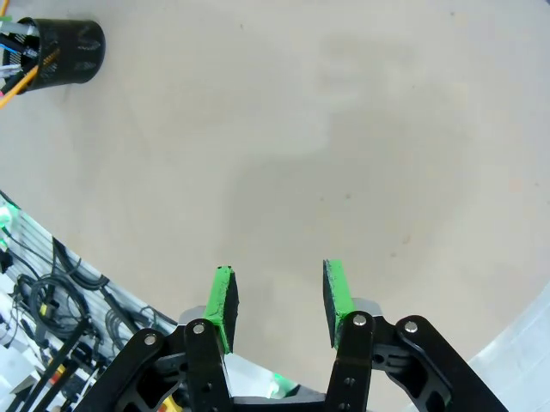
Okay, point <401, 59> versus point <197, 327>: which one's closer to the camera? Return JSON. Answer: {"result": "point <197, 327>"}
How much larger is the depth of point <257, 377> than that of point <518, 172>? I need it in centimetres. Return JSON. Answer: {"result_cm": 34.0}
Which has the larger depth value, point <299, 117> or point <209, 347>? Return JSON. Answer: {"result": "point <299, 117>"}
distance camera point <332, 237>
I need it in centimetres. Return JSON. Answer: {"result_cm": 32.2}
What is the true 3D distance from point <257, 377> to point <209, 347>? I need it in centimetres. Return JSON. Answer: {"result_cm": 58.3}
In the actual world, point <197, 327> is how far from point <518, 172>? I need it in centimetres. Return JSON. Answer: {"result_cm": 32.8}
